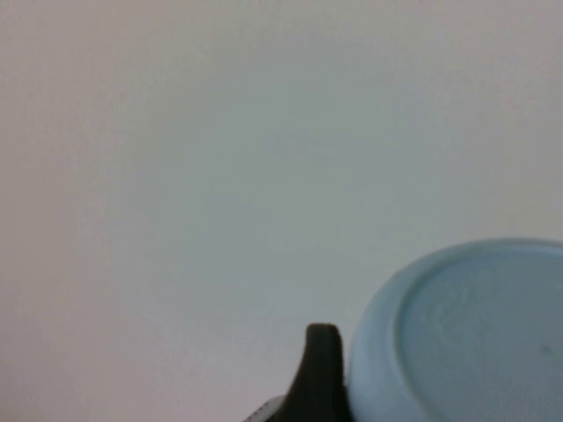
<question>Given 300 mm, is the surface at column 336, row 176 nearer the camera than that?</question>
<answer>no</answer>
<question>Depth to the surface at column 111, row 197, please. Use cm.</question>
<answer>Its depth is about 55.3 cm.</answer>
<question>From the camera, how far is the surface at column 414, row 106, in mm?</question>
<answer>Around 496 mm.</answer>
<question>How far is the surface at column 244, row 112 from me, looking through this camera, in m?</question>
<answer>0.517 m or so.</answer>
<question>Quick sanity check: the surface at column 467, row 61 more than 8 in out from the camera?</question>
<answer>yes</answer>
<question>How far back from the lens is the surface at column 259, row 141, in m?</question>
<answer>Looks like 0.520 m.</answer>
